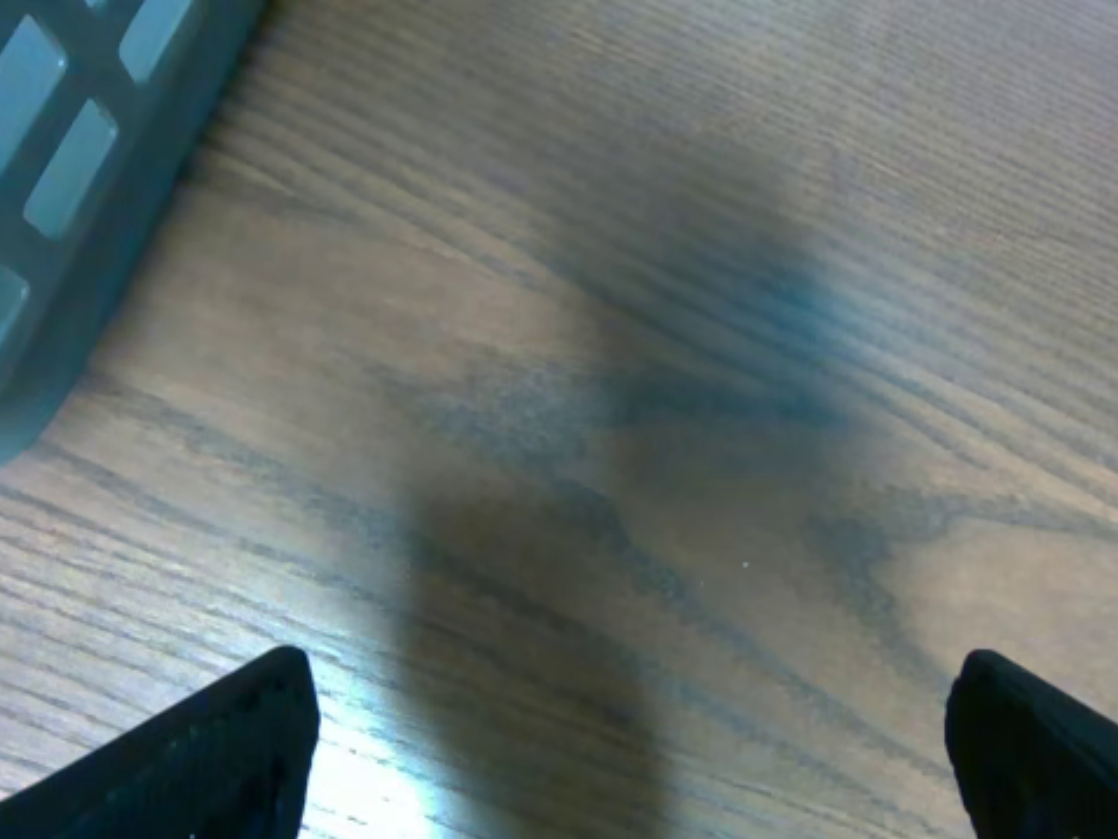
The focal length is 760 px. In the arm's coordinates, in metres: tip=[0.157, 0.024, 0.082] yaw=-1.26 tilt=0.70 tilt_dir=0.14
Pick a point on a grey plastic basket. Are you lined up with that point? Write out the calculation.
Grey plastic basket: at (41, 94)
Where the gripper would land if it went straight down: (564, 649)
Gap right in the picture ≈ -0.098 m
Gap up in the picture ≈ 0.096 m
Picture right, in the arm's axes = (cos(yaw), sin(yaw)) = (cos(-1.26), sin(-1.26)) = (0.306, -0.952)
Picture up, in the arm's axes = (-sin(yaw), cos(yaw)) = (0.952, 0.306)
Move = gap right × picture right + gap up × picture up = -0.098 × (0.306, -0.952) + 0.096 × (0.952, 0.306) = (0.061, 0.123) m
Goal = tip + move = (0.157, 0.024) + (0.061, 0.123) = (0.218, 0.147) m
Length of the move = √(0.061² + 0.123²) = 0.137 m
Lined up (within 0.02 m)? 0.137 ≥ 0.02, so no
